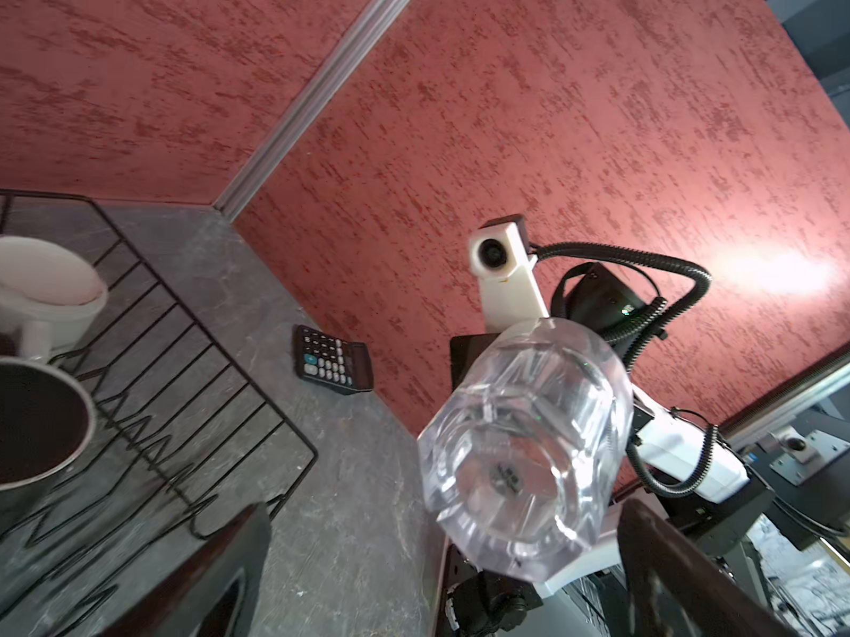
Query: If the white mug near 17,286 were moved to the opposite side of the gripper, would it then be to the left of the gripper from the camera's view?
Options: no | yes
Result: no
Query: Suppose the black mug near 17,414 and a cup placed at the exact middle of the image trade positions. Which way does the cup travel, right or left?
Options: left | right
Result: left
Query: To centre the black mug near 17,414 in the frame, would a left or right pan of the camera help?
Options: right | left
Result: left
Query: Which way should the white mug near 17,286 be pushed to move it toward the middle of the photo, left or right?
Options: right | left
Result: right
